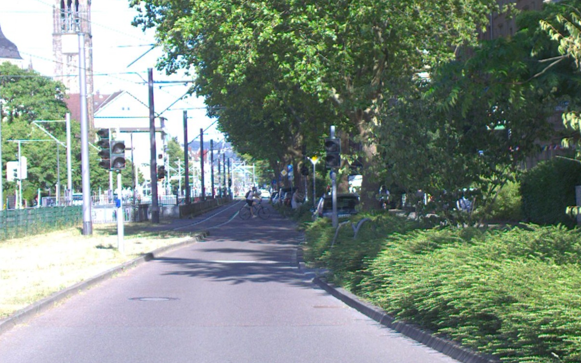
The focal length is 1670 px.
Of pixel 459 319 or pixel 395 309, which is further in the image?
pixel 395 309

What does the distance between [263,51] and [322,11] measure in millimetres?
2034

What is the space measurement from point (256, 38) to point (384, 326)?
24031mm

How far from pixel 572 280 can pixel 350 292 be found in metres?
12.4

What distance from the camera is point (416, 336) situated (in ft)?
60.3

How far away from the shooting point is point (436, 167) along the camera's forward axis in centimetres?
2426

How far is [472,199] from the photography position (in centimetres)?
2459

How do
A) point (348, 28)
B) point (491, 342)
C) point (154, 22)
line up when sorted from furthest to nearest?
point (154, 22) → point (348, 28) → point (491, 342)

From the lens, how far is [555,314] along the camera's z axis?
41.7 ft

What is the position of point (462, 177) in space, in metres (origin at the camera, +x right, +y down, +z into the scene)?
(2.58, -0.06, 25.14)

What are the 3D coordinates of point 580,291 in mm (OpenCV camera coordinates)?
(2182, 819, 12567)

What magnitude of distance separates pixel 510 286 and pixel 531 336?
200 cm

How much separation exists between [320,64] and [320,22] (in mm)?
1138

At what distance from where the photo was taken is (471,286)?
16378 millimetres

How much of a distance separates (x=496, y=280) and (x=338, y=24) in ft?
94.4

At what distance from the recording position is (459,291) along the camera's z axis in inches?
649

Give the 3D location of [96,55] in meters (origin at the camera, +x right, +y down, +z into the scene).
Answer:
(-7.33, -4.71, 62.69)

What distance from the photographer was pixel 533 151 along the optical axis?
25648mm

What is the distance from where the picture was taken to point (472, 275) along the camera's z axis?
654 inches

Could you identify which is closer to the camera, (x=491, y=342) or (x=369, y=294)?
(x=491, y=342)

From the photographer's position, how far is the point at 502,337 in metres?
15.1

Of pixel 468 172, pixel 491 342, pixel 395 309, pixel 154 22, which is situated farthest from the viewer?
pixel 154 22
